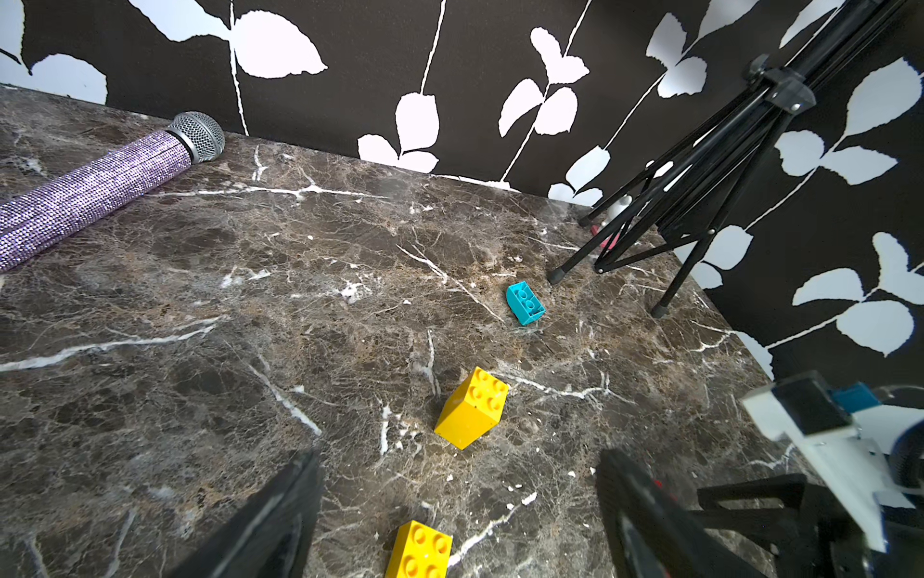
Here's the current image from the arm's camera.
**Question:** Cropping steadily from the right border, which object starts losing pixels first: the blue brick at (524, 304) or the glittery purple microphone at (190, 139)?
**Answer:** the blue brick

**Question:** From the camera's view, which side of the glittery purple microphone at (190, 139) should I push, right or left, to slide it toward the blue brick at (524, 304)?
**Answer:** left

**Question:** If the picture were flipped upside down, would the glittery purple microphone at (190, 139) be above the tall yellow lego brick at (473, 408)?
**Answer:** no

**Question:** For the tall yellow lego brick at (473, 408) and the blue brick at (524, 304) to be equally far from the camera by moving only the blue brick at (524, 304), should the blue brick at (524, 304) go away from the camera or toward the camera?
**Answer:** toward the camera

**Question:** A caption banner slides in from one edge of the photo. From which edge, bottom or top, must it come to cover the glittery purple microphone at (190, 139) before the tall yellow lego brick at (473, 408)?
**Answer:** top

